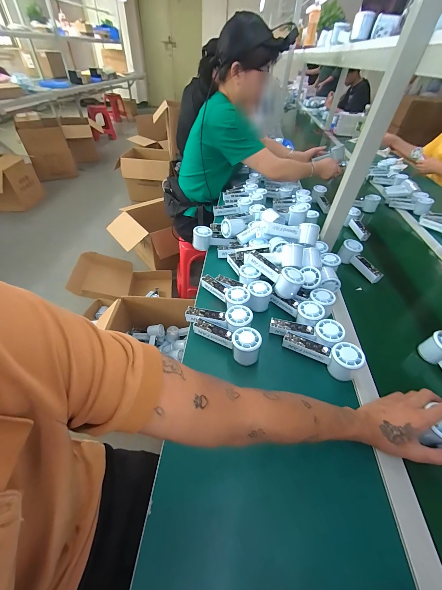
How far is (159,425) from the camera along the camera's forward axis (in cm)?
22.2

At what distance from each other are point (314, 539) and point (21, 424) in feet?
1.302

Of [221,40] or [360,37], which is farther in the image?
[221,40]

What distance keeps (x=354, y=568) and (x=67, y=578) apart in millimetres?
397

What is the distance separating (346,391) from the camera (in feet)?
1.557

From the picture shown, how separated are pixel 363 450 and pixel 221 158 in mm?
1050

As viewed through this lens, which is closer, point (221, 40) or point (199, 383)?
point (199, 383)

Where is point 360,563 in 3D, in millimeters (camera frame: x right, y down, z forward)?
(177, 341, 306)

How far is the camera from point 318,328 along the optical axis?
508 mm

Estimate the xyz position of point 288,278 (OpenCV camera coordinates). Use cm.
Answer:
(15.6, -3.9, 55.4)

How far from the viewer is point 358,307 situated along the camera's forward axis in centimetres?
72.9

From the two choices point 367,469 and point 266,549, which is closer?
point 266,549

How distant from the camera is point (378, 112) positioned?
1.699 feet

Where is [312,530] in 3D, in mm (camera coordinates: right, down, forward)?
(128, 329, 336)

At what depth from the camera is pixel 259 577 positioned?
0.306 meters

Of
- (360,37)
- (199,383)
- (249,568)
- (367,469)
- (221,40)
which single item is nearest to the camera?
(199,383)

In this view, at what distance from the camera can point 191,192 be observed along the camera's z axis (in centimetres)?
113.1

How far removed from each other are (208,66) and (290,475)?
51.52 inches

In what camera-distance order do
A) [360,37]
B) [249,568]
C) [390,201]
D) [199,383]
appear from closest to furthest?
[199,383], [249,568], [360,37], [390,201]

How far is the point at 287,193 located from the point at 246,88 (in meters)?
0.460

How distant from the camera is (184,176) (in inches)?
43.95

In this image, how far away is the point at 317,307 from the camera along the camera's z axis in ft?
1.764

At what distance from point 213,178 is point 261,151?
24.5 centimetres
